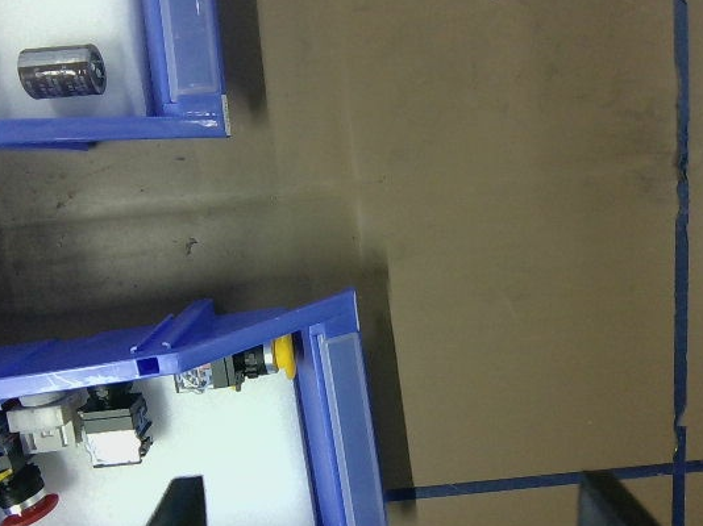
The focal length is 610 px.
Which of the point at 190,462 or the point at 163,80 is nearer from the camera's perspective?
the point at 163,80

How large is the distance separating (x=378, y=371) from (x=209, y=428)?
12.6cm

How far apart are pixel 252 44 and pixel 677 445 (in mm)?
424

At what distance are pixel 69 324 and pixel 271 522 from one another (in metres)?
0.20

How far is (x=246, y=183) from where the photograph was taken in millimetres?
417

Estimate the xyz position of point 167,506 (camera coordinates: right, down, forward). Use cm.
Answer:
(-3.9, 5.1, 12.7)

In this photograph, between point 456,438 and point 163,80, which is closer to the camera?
point 163,80

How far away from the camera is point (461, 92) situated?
411mm

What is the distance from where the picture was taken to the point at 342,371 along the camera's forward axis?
1.228 feet

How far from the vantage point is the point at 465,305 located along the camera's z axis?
43.6 centimetres

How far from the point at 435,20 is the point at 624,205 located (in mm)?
183

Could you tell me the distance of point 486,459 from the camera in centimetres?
45.8

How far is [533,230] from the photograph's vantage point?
42.8 cm

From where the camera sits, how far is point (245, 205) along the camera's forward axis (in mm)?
419

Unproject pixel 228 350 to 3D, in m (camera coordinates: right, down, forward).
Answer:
(-0.064, 0.045, 0.315)

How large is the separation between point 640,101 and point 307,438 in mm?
328

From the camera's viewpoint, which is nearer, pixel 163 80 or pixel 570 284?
pixel 163 80

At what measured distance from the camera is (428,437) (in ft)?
1.49

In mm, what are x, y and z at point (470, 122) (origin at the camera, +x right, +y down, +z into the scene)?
(81, -95, 414)

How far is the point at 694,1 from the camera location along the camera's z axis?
406 mm

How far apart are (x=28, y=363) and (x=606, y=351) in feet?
1.25
